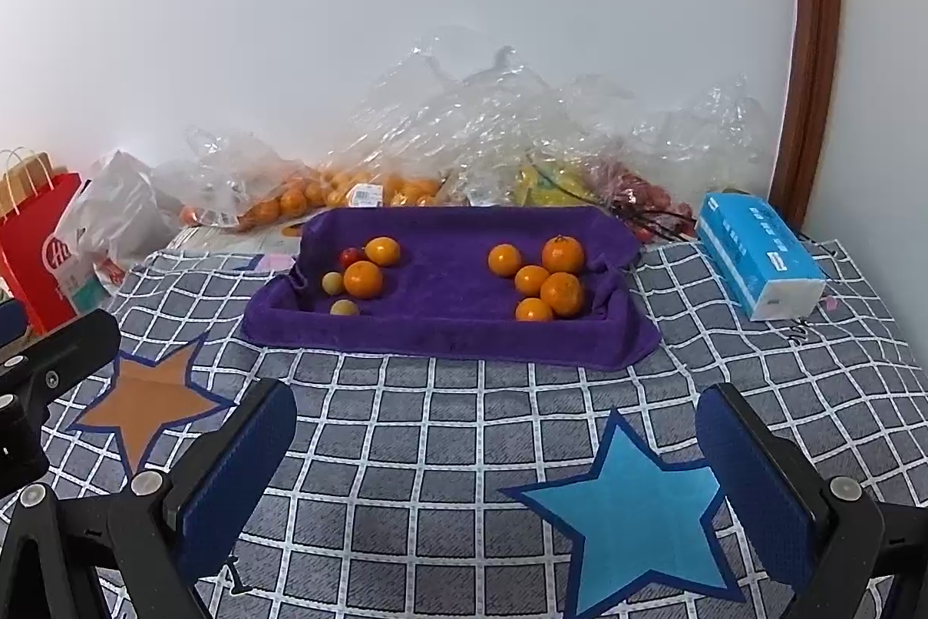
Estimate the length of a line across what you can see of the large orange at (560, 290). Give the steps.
True span ~ 4.3 cm
Edge pixels: (548, 278), (580, 310)
Span in pixels = sqrt((580 - 548)**2 + (310 - 278)**2) = 45 px
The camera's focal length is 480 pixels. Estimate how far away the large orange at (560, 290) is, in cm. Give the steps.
Depth = focal length * true span / span in pixels = 480 * 4.3 / 45 = 45.9 cm
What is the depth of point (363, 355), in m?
0.411
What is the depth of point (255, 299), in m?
0.423
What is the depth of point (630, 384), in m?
0.364
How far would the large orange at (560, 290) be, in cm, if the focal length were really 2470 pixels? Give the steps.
Depth = focal length * true span / span in pixels = 2470 * 4.3 / 45 = 236.0 cm
